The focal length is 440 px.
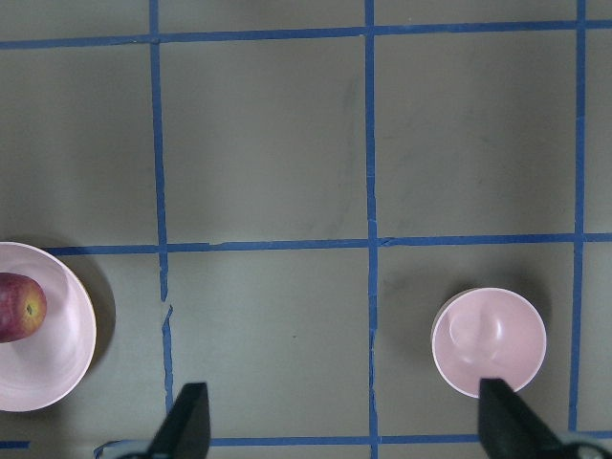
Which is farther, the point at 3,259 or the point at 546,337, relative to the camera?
the point at 3,259

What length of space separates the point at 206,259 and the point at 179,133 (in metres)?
0.15

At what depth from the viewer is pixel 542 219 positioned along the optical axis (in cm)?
50.1

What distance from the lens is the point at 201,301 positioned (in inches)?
20.23

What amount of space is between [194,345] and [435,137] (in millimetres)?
364

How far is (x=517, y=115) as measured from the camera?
0.49 metres

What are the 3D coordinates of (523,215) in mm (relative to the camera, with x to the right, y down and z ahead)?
(244, -17, 501)

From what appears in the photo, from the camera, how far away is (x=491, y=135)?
49.4 cm

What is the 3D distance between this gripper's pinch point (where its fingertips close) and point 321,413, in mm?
394

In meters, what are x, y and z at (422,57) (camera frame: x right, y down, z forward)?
(0.127, -0.191, 0.489)

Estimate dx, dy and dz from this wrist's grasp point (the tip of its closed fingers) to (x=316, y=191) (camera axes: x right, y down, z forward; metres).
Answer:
(-0.001, -0.102, 0.342)

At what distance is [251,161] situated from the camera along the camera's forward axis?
1.645 ft

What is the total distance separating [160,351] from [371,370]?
248 millimetres

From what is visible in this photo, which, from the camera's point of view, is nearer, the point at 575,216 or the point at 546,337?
the point at 546,337

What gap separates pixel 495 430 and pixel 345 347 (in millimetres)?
390

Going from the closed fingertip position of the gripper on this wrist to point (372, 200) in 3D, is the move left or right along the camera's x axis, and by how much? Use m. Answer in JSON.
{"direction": "right", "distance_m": 0.062}

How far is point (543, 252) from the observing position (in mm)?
505

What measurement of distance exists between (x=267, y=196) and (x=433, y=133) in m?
0.20

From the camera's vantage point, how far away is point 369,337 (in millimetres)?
515

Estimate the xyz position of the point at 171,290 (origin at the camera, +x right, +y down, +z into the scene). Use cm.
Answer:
(-15.7, 6.8, 51.4)

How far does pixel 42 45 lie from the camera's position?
495mm

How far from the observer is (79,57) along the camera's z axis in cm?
49.5

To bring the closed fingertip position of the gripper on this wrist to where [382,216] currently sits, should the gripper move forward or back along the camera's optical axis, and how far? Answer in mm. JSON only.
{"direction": "forward", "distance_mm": 344}

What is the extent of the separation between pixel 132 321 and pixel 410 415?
0.34 metres
